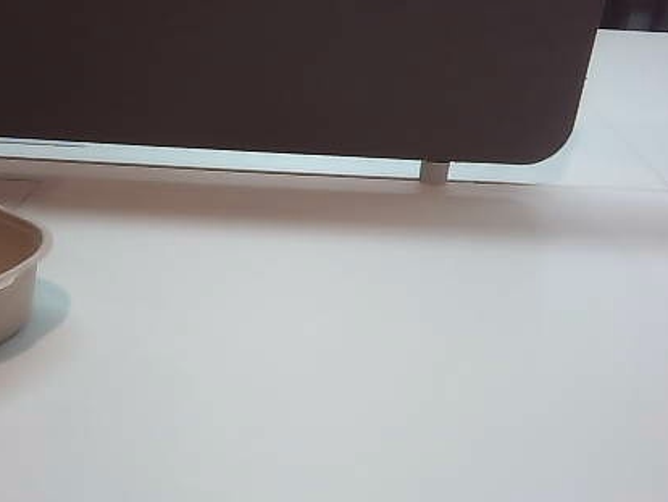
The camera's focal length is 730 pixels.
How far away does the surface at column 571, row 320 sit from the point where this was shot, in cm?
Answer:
44.7 cm
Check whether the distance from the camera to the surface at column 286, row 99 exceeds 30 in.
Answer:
no
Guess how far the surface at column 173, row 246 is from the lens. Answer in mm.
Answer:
497 mm
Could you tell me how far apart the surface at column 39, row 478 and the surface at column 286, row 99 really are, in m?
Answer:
0.369 m
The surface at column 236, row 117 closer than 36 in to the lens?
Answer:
yes
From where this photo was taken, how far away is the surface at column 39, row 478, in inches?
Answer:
11.7 in
